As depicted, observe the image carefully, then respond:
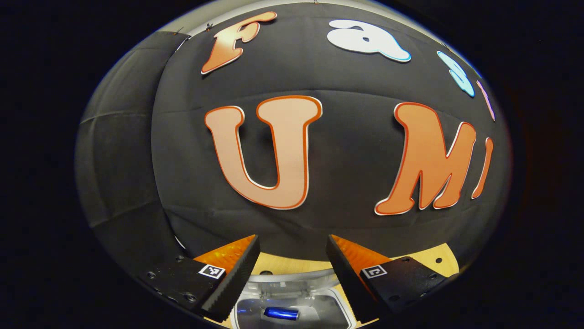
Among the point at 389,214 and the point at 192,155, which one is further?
the point at 192,155

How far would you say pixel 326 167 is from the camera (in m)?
0.34

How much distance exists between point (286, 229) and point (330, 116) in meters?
0.40

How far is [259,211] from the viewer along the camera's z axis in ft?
1.43

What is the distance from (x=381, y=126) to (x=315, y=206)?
284mm

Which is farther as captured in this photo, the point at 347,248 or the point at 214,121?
the point at 214,121

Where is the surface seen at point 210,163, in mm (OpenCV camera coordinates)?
(-264, -12, 427)

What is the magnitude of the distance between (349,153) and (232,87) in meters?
0.38

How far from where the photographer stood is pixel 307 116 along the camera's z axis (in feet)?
0.92

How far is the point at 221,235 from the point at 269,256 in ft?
0.77

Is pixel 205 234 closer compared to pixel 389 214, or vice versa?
pixel 389 214

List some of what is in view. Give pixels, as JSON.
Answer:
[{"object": "can", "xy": [280, 313]}]

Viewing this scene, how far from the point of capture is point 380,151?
29.5 cm

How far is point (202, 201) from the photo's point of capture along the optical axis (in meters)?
0.47

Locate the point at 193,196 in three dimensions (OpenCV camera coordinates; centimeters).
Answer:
(-38.2, 13.3, 47.0)

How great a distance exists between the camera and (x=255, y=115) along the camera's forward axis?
342mm

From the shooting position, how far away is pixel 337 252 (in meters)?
0.10

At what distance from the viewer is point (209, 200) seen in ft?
1.54
